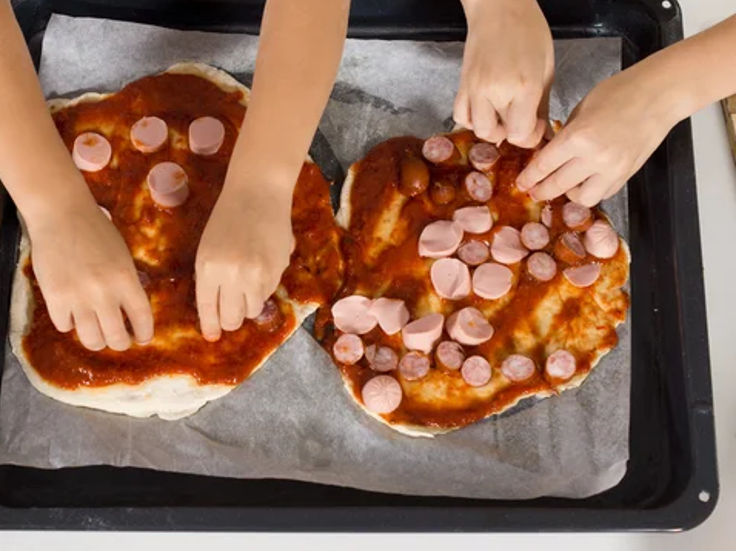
The real-world distance between the white parchment paper at (301, 371) and the pizza dough at (170, 251) is approximately 110 mm.
The Euclidean distance from the round pizza base at (157, 387) to the black baking tray at (297, 504) measures 109 mm.
Along the camera's viewing axis, the round pizza base at (157, 387) is 902 mm out.
